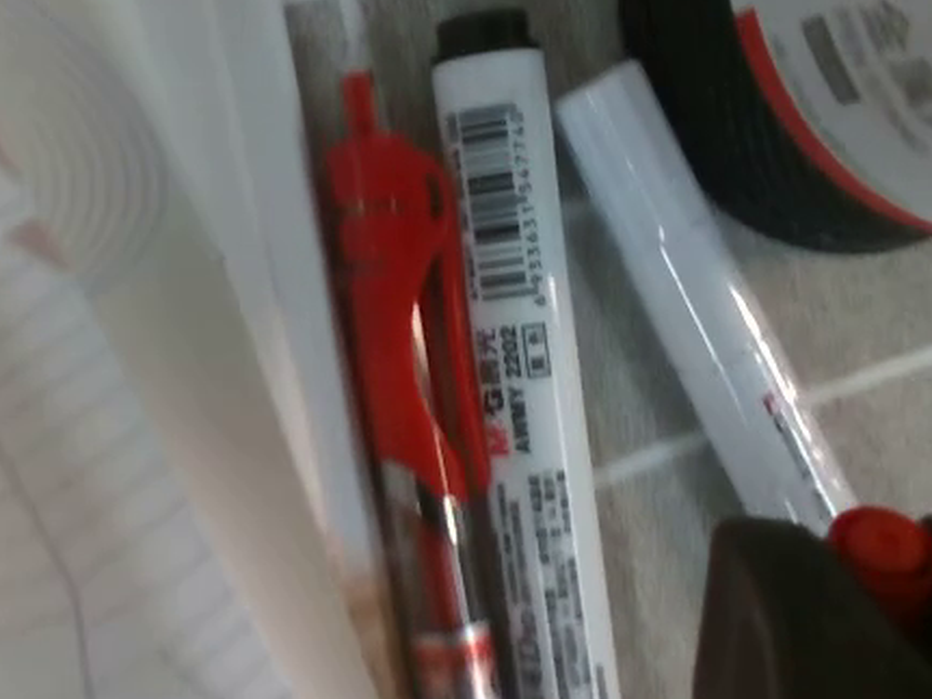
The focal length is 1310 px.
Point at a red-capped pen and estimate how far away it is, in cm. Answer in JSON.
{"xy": [392, 193], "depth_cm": 17.4}
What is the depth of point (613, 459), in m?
0.195
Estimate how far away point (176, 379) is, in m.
0.143
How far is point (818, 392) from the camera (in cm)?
20.7
